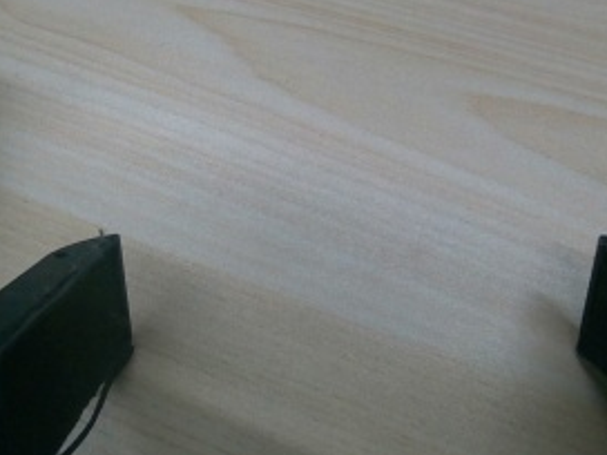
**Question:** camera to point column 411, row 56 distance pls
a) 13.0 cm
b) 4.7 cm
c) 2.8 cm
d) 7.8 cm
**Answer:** a) 13.0 cm

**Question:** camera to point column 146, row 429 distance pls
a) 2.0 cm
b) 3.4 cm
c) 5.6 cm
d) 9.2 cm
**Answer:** d) 9.2 cm

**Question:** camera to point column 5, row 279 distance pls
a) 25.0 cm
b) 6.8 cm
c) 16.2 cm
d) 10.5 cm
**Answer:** d) 10.5 cm

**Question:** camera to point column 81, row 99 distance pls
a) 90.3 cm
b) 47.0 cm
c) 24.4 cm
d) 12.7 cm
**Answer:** d) 12.7 cm

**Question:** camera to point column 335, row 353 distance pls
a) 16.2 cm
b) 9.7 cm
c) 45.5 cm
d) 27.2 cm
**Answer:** b) 9.7 cm

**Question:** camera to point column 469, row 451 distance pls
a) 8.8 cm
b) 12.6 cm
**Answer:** a) 8.8 cm

